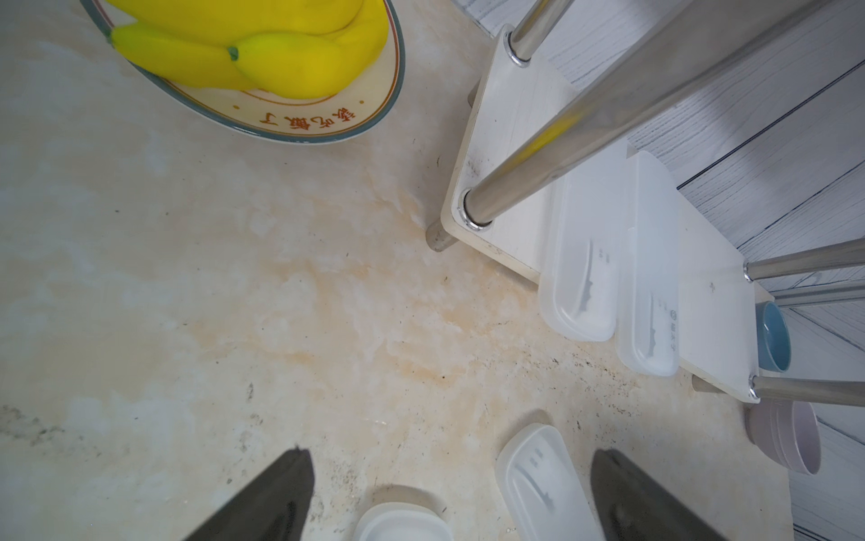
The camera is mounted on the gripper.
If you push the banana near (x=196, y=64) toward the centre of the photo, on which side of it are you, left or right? Left.
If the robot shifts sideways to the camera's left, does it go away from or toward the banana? Toward.
